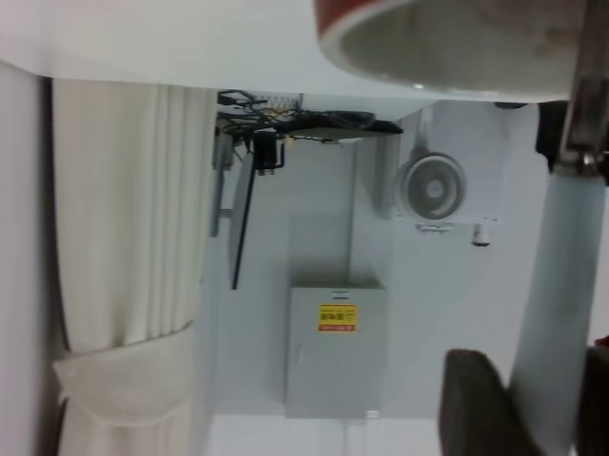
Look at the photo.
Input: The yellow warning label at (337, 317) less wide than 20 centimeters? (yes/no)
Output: yes
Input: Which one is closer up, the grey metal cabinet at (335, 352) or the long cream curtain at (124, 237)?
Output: The nearer one is the long cream curtain.
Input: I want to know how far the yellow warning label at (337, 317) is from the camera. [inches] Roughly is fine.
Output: It's roughly 84 inches from the lens.
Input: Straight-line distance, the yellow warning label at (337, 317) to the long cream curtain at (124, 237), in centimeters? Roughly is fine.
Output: About 157 centimeters, straight-line.
